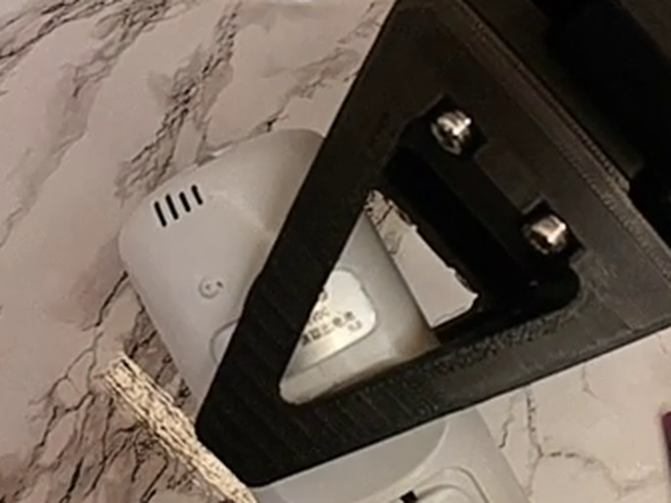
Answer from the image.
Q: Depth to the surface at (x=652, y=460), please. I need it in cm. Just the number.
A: 24.0
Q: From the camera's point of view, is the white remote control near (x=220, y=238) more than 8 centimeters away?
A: yes
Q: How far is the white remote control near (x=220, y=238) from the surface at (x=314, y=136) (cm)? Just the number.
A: 2.7
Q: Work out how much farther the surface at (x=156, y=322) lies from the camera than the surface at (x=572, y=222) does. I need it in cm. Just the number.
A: 2.5
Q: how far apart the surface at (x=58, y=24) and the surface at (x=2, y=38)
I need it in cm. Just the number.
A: 3.3
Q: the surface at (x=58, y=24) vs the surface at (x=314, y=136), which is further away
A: surface at (x=58, y=24)
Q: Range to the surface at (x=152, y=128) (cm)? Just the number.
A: 30.5
